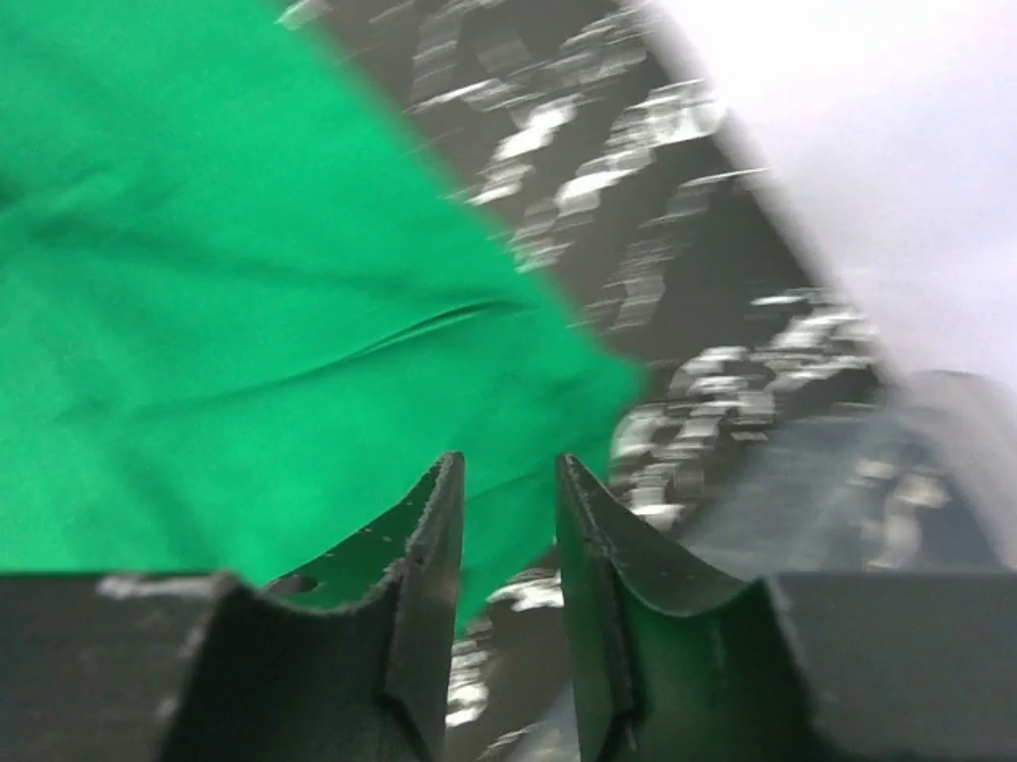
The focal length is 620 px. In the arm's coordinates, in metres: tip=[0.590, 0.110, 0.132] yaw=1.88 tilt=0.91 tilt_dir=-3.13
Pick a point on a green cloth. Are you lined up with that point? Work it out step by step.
Green cloth: pixel (256, 316)
Where the gripper would land, going straight down: (411, 432)
Error right in the image ≈ -0.059 m
Error up in the image ≈ 0.046 m
Image right, in the arm's axes = (cos(yaw), sin(yaw)) = (cos(1.88), sin(1.88)) = (-0.304, 0.953)
Image up, in the arm's axes = (-sin(yaw), cos(yaw)) = (-0.953, -0.304)
Move = error right * image right + error up * image up = -0.059 * (-0.304, 0.953) + 0.046 * (-0.953, -0.304) = (-0.026, -0.070) m
Target = tip + move = (0.590, 0.110) + (-0.026, -0.070) = (0.564, 0.040) m
Length of the move = sqrt((-0.026)^2 + (-0.070)^2) = 0.075 m
Lined up (within 0.02 m)? 0.075 >= 0.02, so no
